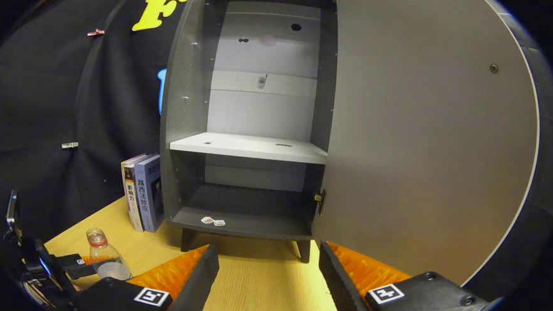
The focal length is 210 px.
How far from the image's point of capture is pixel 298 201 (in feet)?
2.133

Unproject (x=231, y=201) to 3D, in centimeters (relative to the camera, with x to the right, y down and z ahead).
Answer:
(-13.8, 16.3, 59.4)

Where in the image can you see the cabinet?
[250, 146]

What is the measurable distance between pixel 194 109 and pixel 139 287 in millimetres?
525

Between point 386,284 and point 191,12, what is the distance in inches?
22.77

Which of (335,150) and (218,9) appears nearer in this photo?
(335,150)

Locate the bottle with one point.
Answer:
(105, 259)

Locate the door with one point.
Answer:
[417,114]

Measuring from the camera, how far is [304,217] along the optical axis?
54.8cm

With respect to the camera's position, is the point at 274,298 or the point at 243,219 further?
the point at 243,219

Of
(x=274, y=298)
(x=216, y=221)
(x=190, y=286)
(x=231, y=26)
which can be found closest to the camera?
(x=190, y=286)

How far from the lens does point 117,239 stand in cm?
44.2

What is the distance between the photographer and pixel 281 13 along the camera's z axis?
57.4cm

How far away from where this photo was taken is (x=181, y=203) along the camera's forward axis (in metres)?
0.496

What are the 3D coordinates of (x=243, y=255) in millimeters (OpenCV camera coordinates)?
(-87, 314, 489)

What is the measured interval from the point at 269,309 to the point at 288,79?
731 millimetres

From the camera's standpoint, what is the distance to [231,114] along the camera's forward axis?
2.103ft

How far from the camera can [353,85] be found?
13.16 inches

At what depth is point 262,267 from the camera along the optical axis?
45.4cm

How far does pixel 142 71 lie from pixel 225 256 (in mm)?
960
